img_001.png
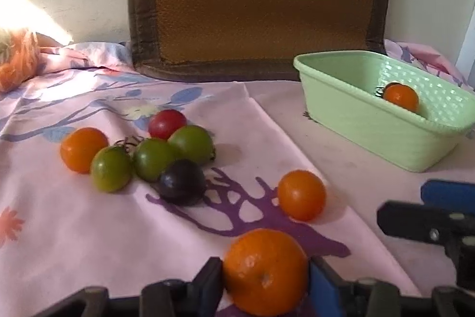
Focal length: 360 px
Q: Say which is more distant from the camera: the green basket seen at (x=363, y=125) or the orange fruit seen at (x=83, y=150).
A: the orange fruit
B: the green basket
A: B: the green basket
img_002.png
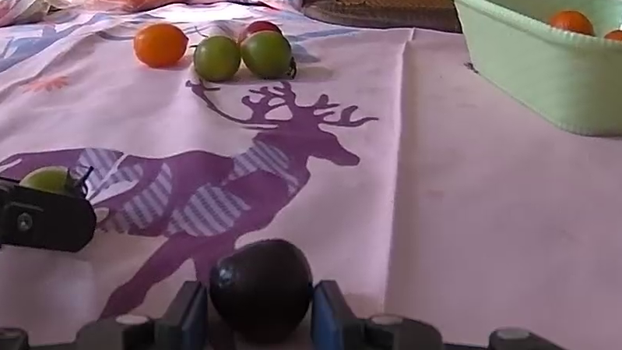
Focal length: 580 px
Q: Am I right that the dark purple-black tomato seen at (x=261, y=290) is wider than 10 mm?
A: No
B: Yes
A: B: Yes
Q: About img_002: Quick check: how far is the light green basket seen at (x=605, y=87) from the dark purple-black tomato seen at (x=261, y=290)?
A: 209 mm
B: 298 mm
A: A: 209 mm
